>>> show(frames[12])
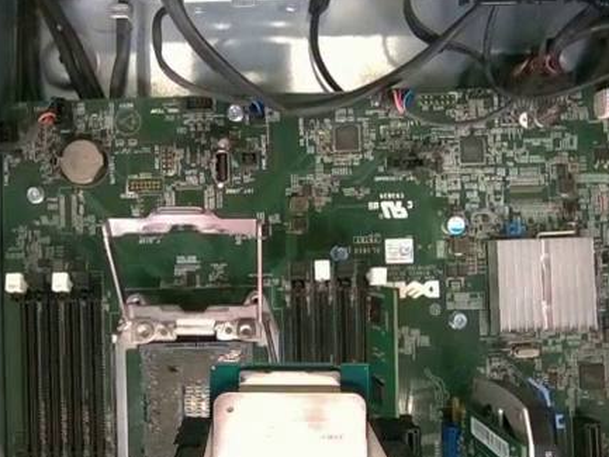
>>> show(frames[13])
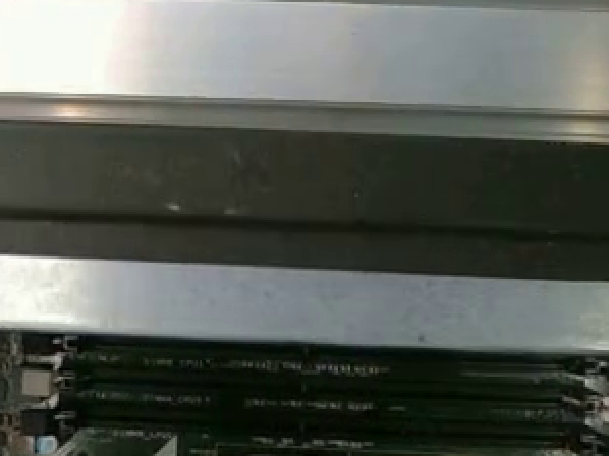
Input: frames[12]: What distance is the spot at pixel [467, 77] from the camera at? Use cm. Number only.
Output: 27.8
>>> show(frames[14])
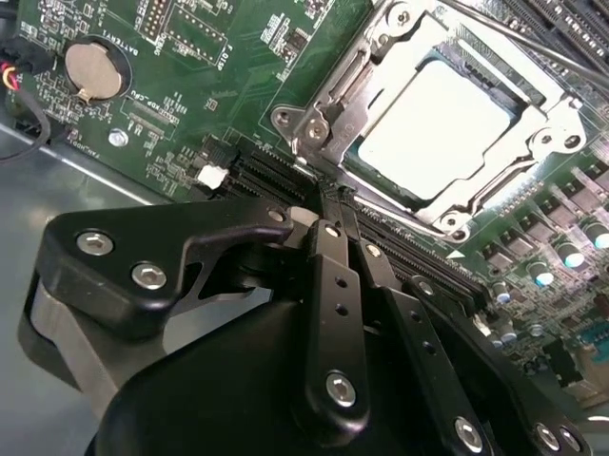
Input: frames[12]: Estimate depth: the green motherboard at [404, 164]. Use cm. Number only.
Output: 25.7
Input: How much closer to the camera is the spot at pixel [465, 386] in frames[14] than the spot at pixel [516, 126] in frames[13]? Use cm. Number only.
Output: 15.3
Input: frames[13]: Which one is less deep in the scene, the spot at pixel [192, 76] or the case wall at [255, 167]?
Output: case wall at [255, 167]
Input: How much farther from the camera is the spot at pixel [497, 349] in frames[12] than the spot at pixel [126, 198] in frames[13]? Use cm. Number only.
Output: 19.4
